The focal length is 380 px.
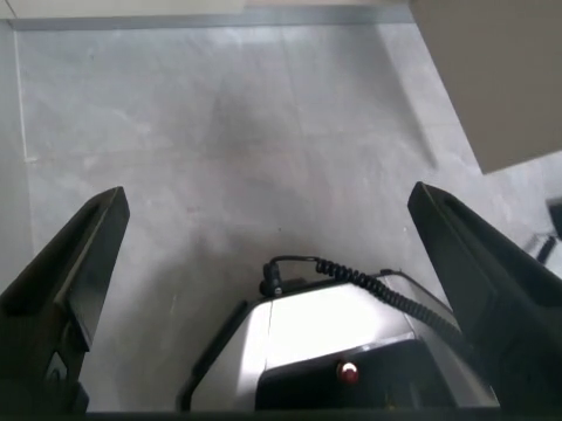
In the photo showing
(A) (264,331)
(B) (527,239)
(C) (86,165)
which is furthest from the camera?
(B) (527,239)

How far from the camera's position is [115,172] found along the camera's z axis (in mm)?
695

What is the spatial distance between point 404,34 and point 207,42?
0.457 metres

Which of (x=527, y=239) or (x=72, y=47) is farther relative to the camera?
(x=527, y=239)

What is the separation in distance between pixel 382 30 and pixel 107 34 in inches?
23.66

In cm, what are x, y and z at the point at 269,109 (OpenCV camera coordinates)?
(-2.6, -21.3, 80.7)

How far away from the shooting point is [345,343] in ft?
1.696

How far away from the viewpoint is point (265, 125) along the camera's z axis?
0.797m

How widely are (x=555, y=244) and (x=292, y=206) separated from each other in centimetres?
64.2

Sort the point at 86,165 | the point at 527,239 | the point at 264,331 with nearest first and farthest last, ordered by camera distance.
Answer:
the point at 264,331 < the point at 86,165 < the point at 527,239

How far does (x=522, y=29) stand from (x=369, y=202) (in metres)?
0.383

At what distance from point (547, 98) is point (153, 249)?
67.8cm

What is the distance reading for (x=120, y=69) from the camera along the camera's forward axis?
72.1cm

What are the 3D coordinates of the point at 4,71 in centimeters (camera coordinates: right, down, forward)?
(-45.5, -22.9, 58.2)

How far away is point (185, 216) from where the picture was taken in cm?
70.5

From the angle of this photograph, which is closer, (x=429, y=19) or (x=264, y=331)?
(x=264, y=331)

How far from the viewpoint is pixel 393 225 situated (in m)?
0.851

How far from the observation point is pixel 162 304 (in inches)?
26.59

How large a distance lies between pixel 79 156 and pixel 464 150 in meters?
0.839

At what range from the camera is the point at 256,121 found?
794 millimetres

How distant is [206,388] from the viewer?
18.83 inches

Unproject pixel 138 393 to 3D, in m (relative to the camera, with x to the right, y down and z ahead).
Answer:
(-0.254, 0.327, 0.653)
